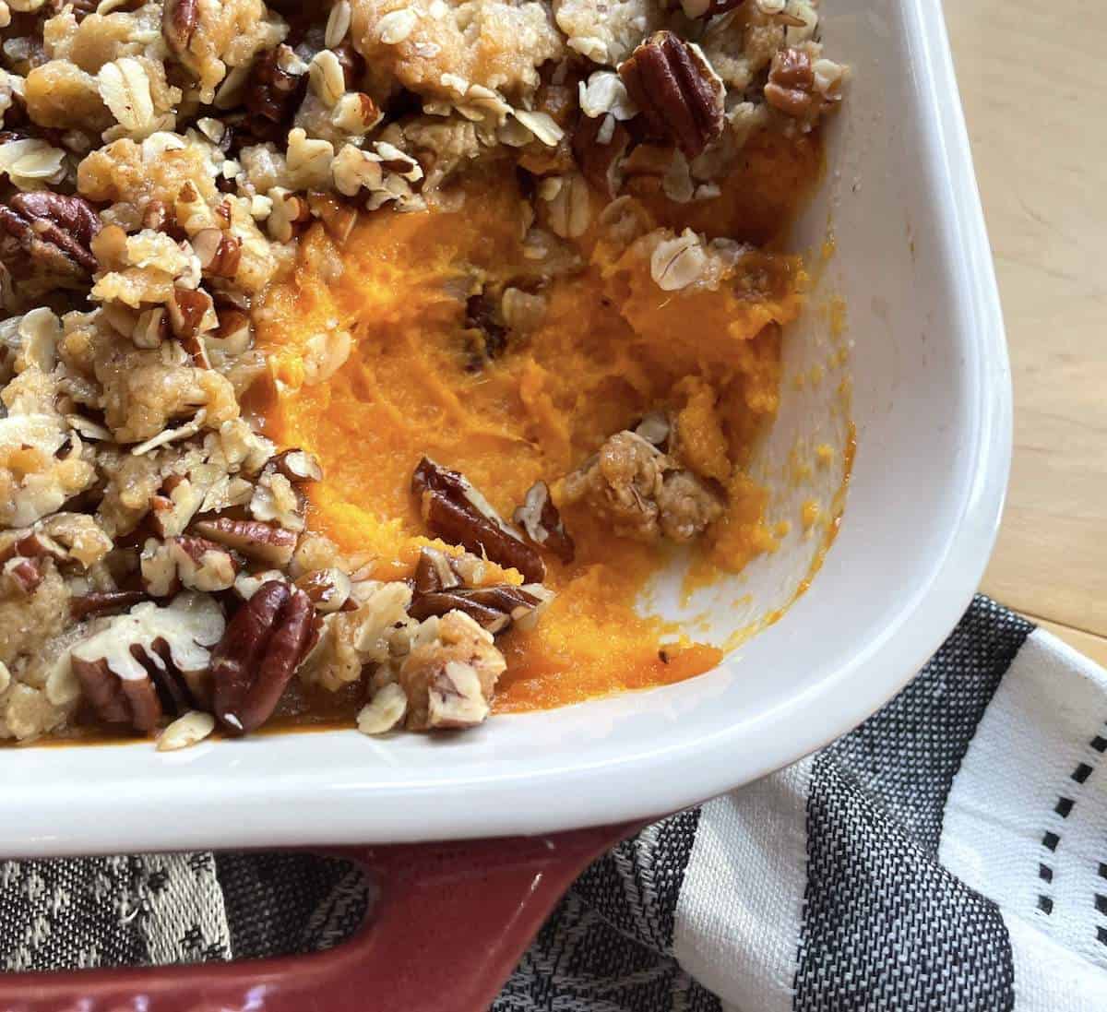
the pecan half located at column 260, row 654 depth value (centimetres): 29.0
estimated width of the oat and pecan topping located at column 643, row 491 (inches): 1.1
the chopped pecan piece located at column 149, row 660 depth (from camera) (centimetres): 29.0
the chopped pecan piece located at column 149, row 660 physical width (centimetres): 2.6
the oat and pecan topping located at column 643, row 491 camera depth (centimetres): 33.9
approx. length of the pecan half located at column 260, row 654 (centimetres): 2.5
